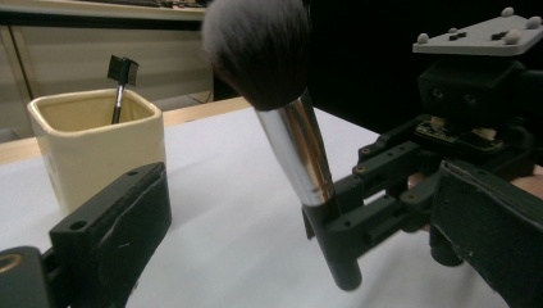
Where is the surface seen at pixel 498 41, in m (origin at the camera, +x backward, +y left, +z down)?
(-0.135, -0.111, -0.055)

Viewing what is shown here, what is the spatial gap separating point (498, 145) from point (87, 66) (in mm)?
1561

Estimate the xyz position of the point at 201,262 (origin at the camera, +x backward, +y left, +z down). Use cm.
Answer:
(-23.9, 6.1, 9.3)

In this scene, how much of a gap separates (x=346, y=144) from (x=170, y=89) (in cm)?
144.5

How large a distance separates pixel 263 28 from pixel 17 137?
157.5cm

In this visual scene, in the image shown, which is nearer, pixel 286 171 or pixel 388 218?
pixel 286 171

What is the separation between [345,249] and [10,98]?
150.8 centimetres

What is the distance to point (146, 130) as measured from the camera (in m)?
0.22

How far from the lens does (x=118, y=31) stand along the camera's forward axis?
1.32 meters

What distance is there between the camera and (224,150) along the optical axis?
408 mm

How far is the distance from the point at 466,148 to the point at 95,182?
0.25 m

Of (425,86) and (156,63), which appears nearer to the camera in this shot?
(425,86)

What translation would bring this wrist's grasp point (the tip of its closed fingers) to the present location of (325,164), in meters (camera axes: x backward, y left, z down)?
(-0.003, -0.013, -0.003)

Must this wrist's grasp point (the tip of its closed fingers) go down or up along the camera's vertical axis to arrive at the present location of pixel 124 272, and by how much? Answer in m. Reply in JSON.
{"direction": "down", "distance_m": 0.021}

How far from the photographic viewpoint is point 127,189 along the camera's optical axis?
7.2cm

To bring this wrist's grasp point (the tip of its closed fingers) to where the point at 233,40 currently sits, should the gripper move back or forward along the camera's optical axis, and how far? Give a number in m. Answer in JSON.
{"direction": "back", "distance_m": 0.036}

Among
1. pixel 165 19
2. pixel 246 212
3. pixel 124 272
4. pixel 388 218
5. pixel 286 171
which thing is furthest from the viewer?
pixel 165 19

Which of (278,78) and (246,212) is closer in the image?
(278,78)

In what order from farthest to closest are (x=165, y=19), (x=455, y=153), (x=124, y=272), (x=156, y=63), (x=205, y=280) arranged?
(x=156, y=63) > (x=165, y=19) > (x=205, y=280) > (x=455, y=153) > (x=124, y=272)

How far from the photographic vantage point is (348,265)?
0.453 ft

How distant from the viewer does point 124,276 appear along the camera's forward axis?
6.7cm

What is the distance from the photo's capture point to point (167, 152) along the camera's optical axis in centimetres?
38.4

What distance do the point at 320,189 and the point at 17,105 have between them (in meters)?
1.51

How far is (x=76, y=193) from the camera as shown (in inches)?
8.18

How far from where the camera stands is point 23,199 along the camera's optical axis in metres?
0.27

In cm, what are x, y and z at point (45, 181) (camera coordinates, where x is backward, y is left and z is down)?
(-29.8, 24.5, 3.0)

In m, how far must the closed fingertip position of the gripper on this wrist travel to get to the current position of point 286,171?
0.004
